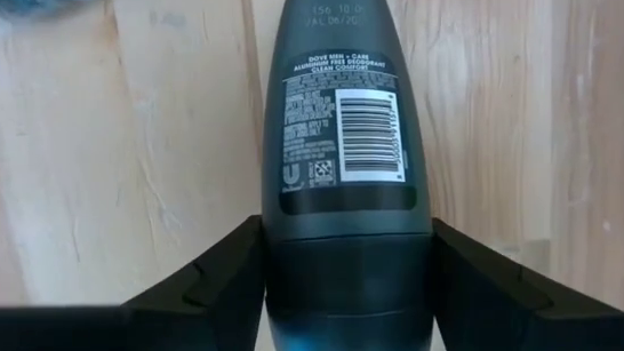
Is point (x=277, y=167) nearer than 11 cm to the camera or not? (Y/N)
Y
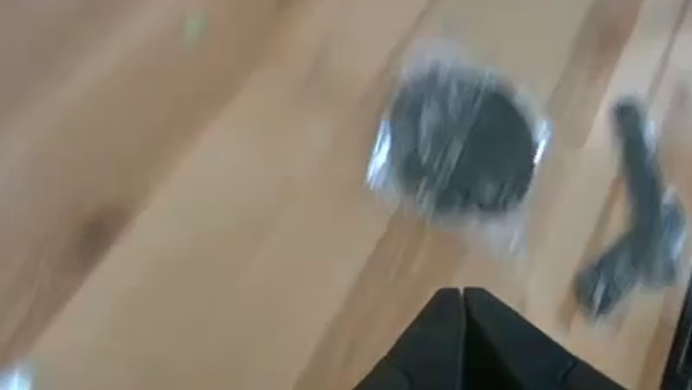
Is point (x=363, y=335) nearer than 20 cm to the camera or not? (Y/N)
N
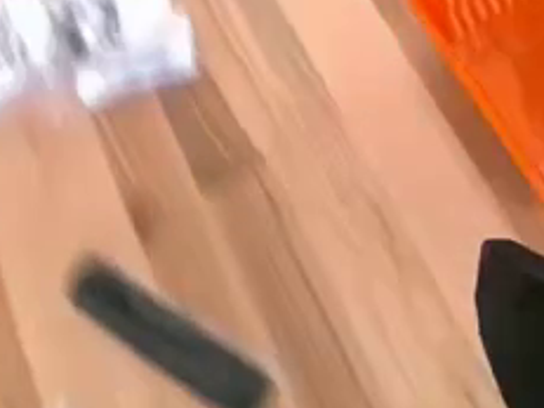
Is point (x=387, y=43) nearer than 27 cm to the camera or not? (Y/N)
N
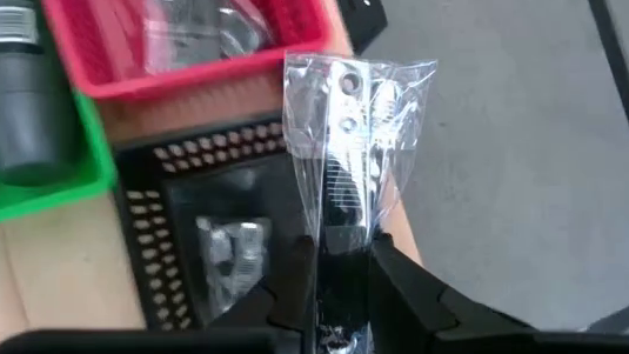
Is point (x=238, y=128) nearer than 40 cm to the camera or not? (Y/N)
Y
